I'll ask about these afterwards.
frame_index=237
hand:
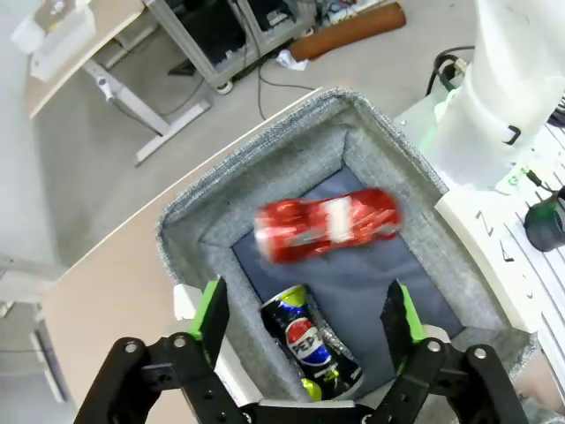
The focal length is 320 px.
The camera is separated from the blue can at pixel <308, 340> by 0.265 meters.
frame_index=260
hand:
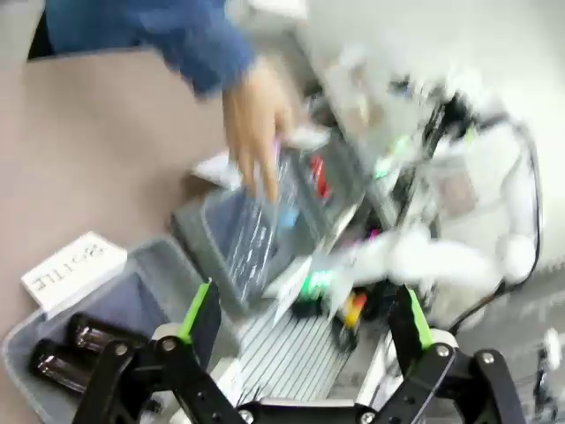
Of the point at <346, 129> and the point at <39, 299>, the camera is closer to the point at <39, 299>.
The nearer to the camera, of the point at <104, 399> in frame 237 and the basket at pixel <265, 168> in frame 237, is the point at <104, 399> in frame 237.
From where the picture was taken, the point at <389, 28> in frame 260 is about 2.885 meters away.
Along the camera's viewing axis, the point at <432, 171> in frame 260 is 2.842 meters out.
